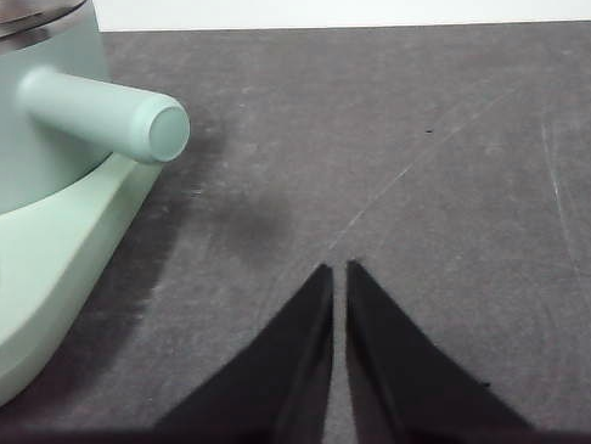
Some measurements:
the pot handle width (real): 2.8 centimeters.
depth at the pot handle: 23.9 centimeters.
